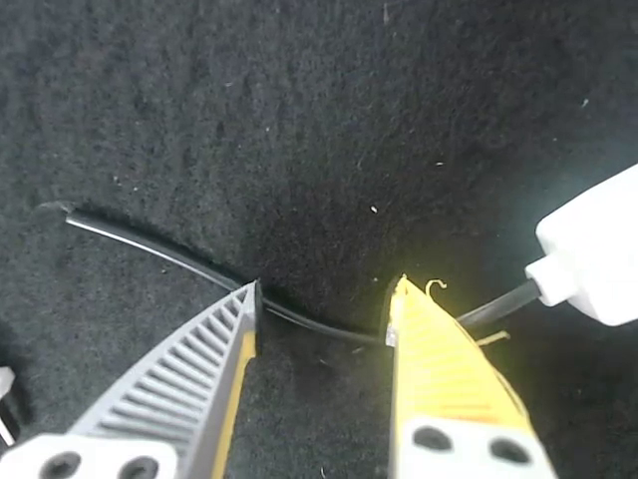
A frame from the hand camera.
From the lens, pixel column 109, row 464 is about 0.067 m away.
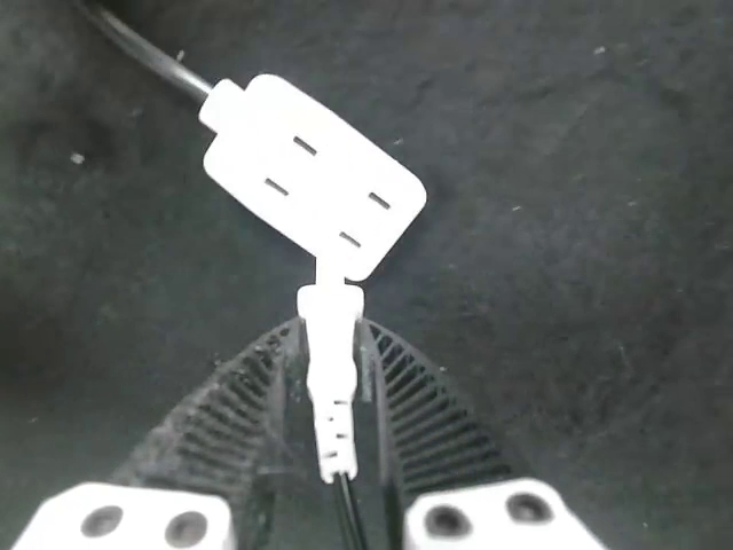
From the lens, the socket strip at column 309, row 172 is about 0.131 m away.
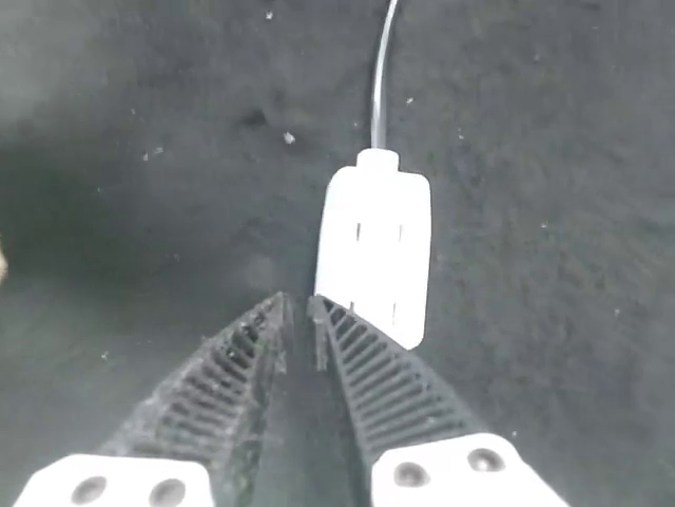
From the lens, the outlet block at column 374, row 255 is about 0.145 m away.
